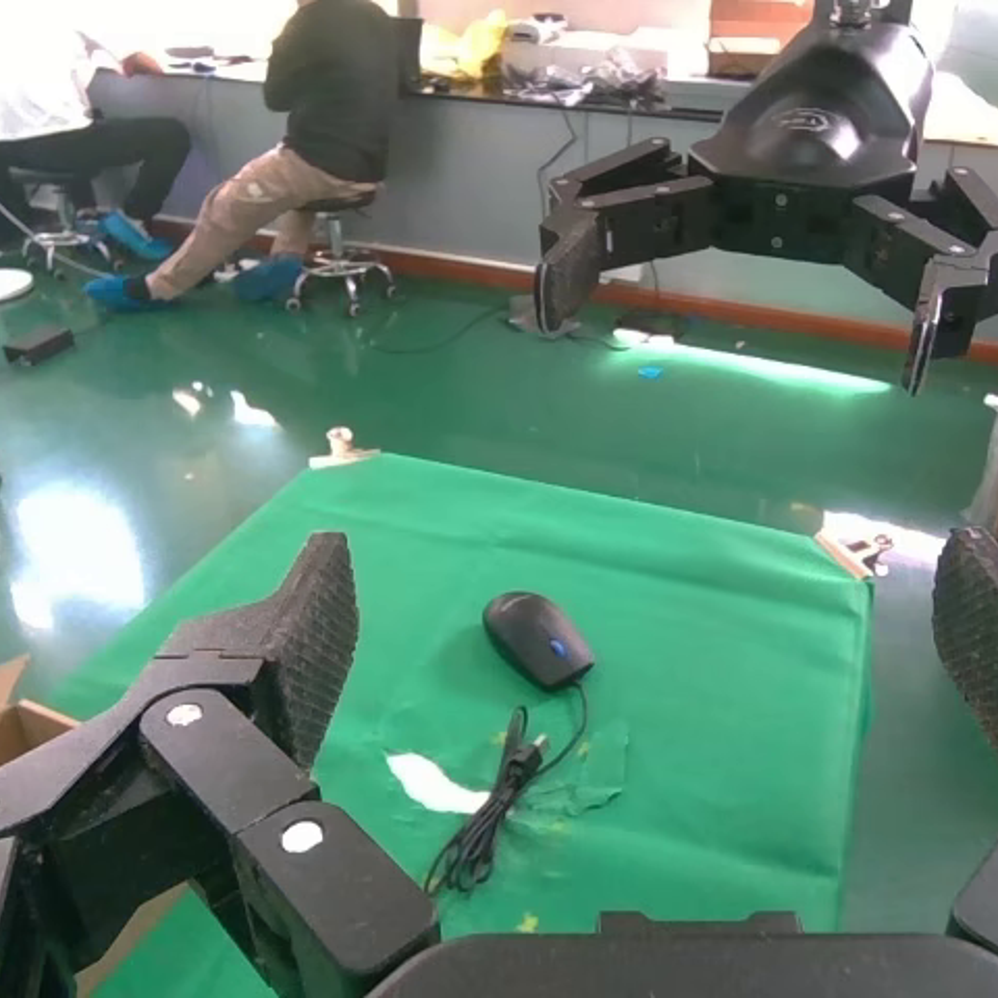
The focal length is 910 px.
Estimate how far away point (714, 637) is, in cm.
75.6
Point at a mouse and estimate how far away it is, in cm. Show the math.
Pixel: (535, 637)
Edge pixels: (499, 594), (572, 682)
Apparent size = sqrt((572 - 499)^2 + (682 - 594)^2) = 114 px
True size: about 9.5 cm
Distance from the camera = focal length * true size / apparent size = 910 * 9.5 / 114 = 75.8 cm
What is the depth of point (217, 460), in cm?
244.4
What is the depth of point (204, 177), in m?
3.634
